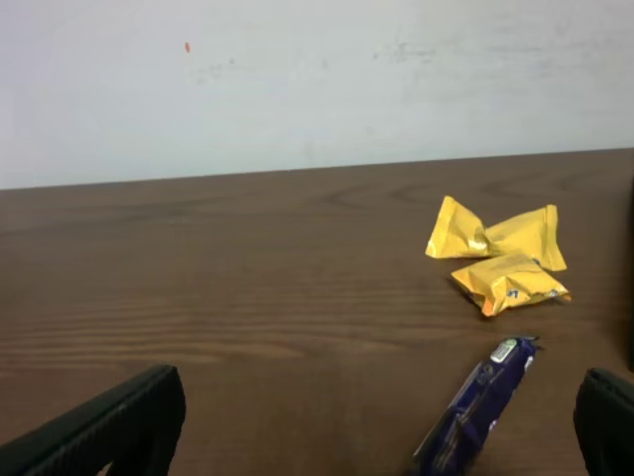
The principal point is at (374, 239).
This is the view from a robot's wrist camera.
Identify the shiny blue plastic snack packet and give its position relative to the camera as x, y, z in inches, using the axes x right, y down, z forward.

(1.6, 4.1, 8.5)

